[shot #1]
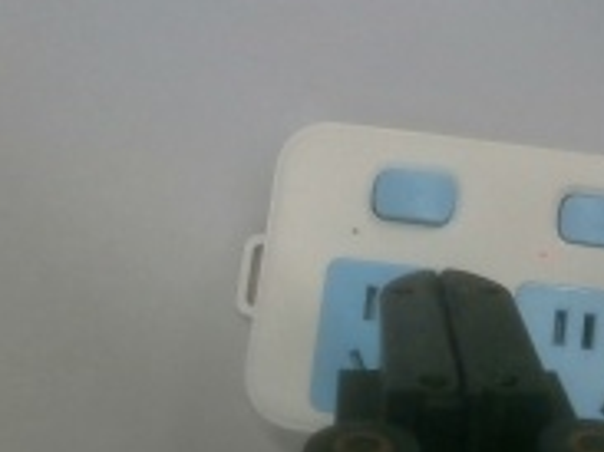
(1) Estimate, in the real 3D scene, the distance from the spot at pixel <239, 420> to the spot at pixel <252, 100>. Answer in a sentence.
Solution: From the spot at pixel <239, 420> to the spot at pixel <252, 100> it is 9 cm.
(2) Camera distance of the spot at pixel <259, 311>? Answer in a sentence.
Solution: From the viewpoint of this photo, the spot at pixel <259, 311> is 16 cm away.
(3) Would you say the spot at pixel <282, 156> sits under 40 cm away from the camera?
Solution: Yes
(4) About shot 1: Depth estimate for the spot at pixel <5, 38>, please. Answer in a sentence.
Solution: The spot at pixel <5, 38> sits 21 cm from the camera.
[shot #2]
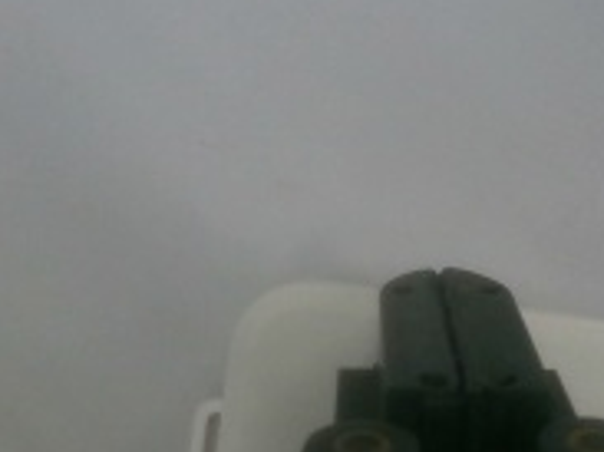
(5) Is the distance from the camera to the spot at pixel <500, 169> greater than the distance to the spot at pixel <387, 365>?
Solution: Yes
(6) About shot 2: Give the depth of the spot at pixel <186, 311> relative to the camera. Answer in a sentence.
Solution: The z-distance from the camera to the spot at pixel <186, 311> is 15 cm.
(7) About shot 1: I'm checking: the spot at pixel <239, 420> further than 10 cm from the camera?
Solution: Yes
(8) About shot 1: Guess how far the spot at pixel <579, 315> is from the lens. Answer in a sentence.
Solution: Looking through the camera, the spot at pixel <579, 315> is about 15 cm away.
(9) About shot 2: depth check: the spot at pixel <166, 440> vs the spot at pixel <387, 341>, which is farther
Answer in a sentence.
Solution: Between the spot at pixel <166, 440> and the spot at pixel <387, 341>, the more distant from the lens is the spot at pixel <166, 440>.
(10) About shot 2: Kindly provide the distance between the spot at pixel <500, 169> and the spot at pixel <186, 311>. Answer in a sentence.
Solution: Taking depth into account, the spot at pixel <500, 169> and the spot at pixel <186, 311> are 7 cm apart.
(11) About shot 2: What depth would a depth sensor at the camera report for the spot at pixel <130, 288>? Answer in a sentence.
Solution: The spot at pixel <130, 288> lies at roughly 15 cm from the camera.
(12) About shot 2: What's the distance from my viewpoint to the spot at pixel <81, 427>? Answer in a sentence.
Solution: The camera sees the spot at pixel <81, 427> at a depth of 15 cm.
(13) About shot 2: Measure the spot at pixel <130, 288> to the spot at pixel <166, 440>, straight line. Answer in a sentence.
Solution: Between the spot at pixel <130, 288> and the spot at pixel <166, 440>, the distance is 3 cm.
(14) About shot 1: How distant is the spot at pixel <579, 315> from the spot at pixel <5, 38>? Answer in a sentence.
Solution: distance from the spot at pixel <5, 38> to the spot at pixel <579, 315> is roughly 17 cm
